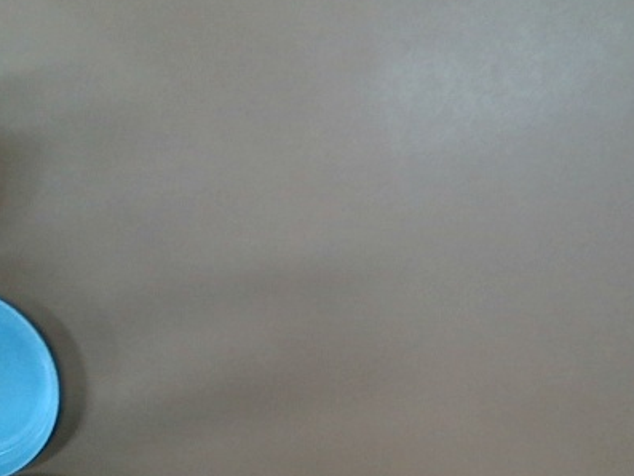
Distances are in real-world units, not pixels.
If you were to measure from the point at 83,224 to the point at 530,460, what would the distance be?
488 millimetres

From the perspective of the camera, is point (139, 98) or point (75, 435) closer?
point (139, 98)

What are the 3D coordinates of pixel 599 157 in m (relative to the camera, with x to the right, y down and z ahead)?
(0.259, -0.074, 0.551)

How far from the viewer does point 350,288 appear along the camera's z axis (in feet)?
1.909

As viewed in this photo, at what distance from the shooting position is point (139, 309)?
599 mm

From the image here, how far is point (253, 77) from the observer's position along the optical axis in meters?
0.568

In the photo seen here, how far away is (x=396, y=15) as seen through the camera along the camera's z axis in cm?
55.2

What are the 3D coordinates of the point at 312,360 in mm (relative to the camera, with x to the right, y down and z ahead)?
(-4, 118, 592)

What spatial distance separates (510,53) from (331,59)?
0.521 ft

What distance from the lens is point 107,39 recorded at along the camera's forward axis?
1.883ft

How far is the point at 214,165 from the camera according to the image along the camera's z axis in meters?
0.579

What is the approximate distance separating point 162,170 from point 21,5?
0.183m

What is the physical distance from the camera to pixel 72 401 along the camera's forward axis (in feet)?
2.019

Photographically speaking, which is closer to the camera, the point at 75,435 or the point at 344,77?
the point at 344,77

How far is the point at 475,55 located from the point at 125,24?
1.013 ft

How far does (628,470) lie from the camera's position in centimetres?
58.1

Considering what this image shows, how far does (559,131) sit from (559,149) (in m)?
0.016

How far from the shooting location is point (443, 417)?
0.589 meters

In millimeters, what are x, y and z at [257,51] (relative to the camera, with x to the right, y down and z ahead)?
(-51, -163, 565)

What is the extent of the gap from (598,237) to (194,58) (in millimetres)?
402

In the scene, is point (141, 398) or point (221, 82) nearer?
point (221, 82)
